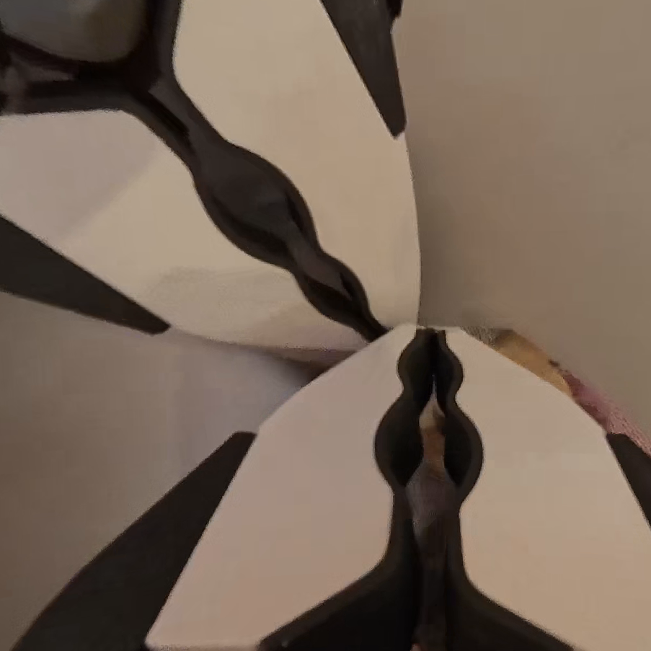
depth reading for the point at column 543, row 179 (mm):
153
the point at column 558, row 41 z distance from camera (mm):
161
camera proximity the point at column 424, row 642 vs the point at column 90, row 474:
point at column 424, row 642
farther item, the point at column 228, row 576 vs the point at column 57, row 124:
point at column 57, row 124
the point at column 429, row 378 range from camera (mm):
118
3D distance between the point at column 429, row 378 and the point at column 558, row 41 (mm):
109
